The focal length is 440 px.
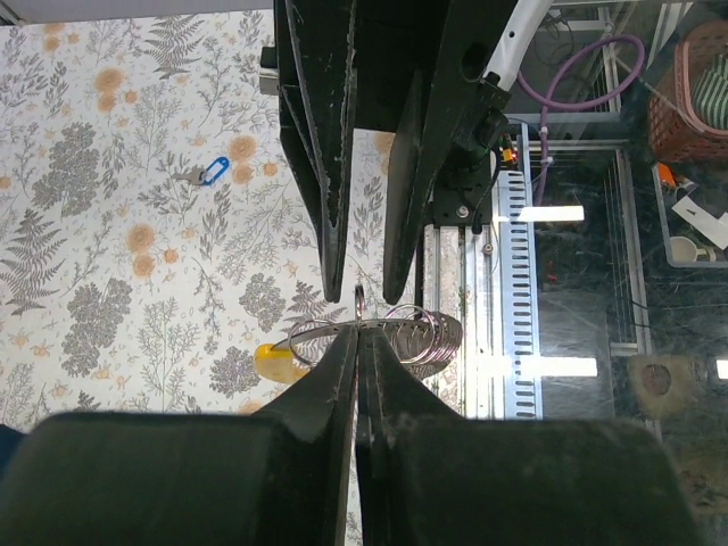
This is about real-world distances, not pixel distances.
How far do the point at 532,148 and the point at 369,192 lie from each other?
0.708ft

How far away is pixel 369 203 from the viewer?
56.4 centimetres

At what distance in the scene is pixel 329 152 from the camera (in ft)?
0.434

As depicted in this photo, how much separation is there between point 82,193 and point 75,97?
174 millimetres

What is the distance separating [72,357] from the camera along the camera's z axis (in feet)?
1.814

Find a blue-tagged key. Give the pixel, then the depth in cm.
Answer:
(215, 171), 60.4 cm

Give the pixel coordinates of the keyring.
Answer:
(424,337)

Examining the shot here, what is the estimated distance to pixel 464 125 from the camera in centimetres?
43.8

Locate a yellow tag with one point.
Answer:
(273, 361)

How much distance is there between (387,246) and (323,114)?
0.049 metres

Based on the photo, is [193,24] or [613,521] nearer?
[613,521]

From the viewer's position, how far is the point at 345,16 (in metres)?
0.115

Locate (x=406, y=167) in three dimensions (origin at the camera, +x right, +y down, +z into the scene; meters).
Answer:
(0.013, -0.035, 0.141)

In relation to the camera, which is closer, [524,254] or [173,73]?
[524,254]

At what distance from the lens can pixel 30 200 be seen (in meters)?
0.629

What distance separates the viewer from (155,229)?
1.936ft

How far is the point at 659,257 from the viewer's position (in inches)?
19.87

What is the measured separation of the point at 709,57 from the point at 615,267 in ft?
1.567

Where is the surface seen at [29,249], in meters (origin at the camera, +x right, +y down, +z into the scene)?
(-0.468, -0.041, 0.606)

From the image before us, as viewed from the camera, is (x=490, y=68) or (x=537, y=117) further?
(x=537, y=117)
